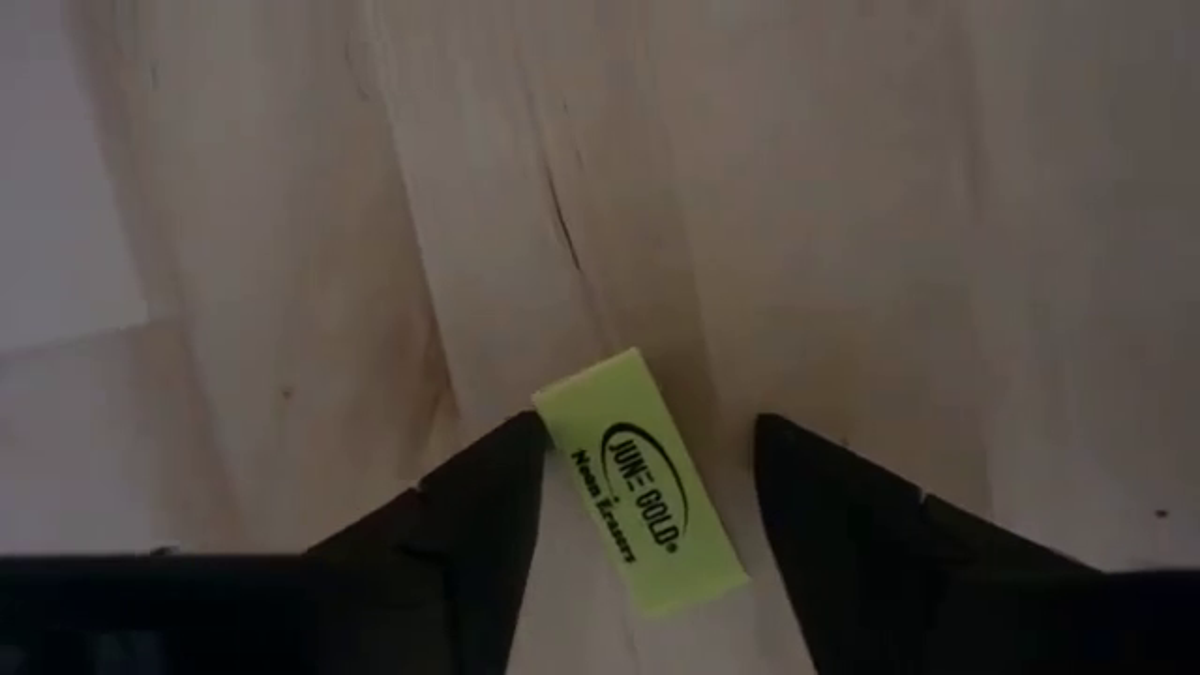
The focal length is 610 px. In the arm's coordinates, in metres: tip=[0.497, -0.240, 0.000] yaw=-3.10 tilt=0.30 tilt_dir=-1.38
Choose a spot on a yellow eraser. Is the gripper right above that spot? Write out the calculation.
Yellow eraser: pixel (638, 482)
Spot straight below the gripper: (660, 448)
Gap right in the image ≈ -0.004 m
Gap up in the image ≈ -0.005 m
Image right, in the arm's axes = (cos(yaw), sin(yaw)) = (cos(-3.10), sin(-3.10)) = (-0.999, -0.042)
Image up, in the arm's axes = (-sin(yaw), cos(yaw)) = (0.042, -0.999)
Move = gap right · image right + gap up · image up = -0.004 · (-0.999, -0.042) + (-0.005) · (0.042, -0.999) = (0.004, 0.005) m
Target = tip + move = (0.497, -0.240) + (0.004, 0.005) = (0.501, -0.235) m
Distance to move = √(0.004² + 0.005²) = 0.006 m
Lined up (within 0.02 m)? 0.006 < 0.02, so yes
